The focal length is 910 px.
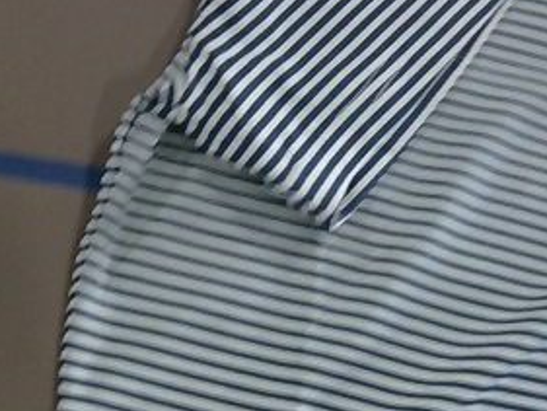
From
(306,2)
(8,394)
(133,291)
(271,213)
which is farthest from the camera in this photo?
(306,2)

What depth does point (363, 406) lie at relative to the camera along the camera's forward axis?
0.34m

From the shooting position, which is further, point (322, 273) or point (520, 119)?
point (520, 119)

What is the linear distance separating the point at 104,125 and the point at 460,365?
0.16 m

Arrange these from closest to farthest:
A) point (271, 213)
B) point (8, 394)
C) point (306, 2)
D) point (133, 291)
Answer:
point (8, 394) < point (133, 291) < point (271, 213) < point (306, 2)

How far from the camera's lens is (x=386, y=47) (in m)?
0.37

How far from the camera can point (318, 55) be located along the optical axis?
0.37m

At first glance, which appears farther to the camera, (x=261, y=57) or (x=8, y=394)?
(x=261, y=57)

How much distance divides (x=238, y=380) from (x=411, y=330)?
0.07 metres

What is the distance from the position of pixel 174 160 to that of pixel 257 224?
0.04 m

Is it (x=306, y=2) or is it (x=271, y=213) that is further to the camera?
(x=306, y=2)

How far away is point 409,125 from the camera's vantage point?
14.46 inches

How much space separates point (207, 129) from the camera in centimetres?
34.3

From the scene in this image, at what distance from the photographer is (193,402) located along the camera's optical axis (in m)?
0.32

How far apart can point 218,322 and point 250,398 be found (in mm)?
30

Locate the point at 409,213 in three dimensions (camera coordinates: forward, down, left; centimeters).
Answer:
(36.1, 0.3, -5.3)

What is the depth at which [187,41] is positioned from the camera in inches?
13.88

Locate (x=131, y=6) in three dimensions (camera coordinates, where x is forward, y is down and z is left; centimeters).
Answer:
(35.9, -7.7, 5.6)

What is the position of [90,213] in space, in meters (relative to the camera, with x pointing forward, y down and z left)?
(0.332, 0.003, 0.068)

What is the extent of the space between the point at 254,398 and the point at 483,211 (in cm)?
11.9

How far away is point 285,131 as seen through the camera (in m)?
0.35

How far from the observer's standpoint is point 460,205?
36.6cm
